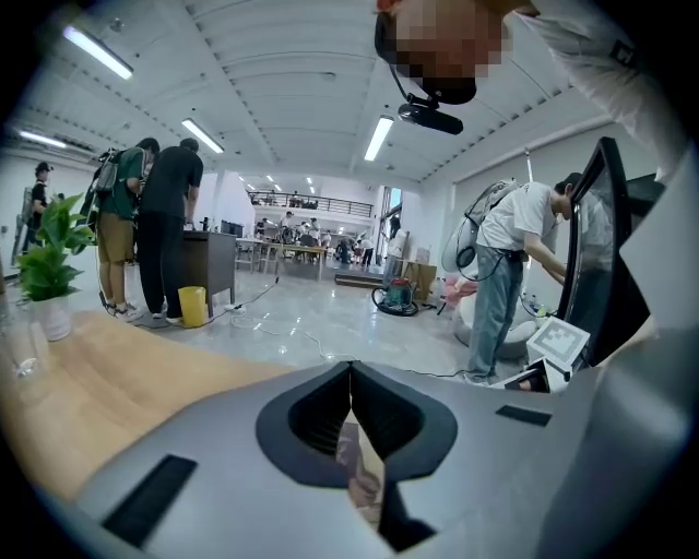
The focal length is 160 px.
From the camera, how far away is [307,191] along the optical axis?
16.804ft

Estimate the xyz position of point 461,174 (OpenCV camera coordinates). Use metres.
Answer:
(2.064, -1.926, 2.321)

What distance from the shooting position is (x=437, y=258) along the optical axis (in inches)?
125.09

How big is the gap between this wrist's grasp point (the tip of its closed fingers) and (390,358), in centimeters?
113.2

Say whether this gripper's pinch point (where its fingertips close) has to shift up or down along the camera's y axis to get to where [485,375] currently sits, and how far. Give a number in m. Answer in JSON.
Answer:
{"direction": "down", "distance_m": 0.547}

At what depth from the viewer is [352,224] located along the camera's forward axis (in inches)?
202.83

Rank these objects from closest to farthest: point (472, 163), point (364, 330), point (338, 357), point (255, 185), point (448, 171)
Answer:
point (338, 357), point (364, 330), point (472, 163), point (448, 171), point (255, 185)

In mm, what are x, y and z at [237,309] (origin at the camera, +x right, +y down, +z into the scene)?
(-1070, 286, 1421)

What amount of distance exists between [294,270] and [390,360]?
11.404 feet

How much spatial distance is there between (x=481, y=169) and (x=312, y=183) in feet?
15.090

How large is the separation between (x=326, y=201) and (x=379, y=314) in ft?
14.318

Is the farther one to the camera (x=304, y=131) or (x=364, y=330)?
(x=304, y=131)

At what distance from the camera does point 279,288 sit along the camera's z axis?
2494 millimetres

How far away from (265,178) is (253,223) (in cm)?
155.9

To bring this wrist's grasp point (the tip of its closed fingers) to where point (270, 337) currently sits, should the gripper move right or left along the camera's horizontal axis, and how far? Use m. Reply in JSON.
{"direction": "left", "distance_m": 0.574}

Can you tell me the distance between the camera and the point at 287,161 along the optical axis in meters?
3.286

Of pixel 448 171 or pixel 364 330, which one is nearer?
pixel 364 330

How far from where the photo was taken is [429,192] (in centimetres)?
334.6

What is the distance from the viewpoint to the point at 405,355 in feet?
3.704

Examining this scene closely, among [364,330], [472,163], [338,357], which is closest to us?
[338,357]

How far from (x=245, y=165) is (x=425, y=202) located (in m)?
4.507

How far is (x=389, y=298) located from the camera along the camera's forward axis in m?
2.283

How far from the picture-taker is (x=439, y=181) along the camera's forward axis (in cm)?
295.6

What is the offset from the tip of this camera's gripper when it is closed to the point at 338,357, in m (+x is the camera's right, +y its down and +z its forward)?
(-0.069, 0.455, 0.910)

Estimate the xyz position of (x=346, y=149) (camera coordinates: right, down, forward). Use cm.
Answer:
(-1.1, -260.1, 274.9)

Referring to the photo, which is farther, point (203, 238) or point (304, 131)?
point (304, 131)

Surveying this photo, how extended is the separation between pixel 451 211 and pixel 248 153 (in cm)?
452.6
